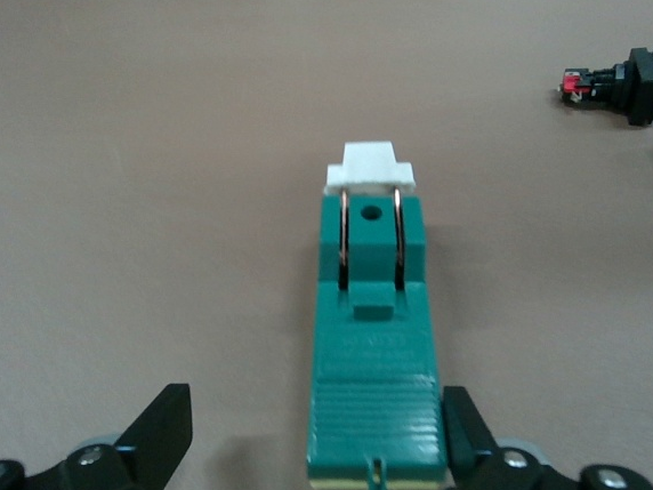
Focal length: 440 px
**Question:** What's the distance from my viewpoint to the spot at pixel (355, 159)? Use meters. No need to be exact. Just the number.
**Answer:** 0.20

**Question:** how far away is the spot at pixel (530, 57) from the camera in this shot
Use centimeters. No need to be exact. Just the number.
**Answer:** 37

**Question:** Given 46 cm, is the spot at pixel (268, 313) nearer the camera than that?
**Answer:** Yes

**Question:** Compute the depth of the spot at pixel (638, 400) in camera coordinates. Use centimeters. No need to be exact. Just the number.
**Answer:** 17

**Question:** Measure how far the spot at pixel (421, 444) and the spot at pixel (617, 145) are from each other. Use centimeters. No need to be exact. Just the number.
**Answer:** 25

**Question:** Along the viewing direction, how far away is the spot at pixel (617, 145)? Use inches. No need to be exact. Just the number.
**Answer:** 11

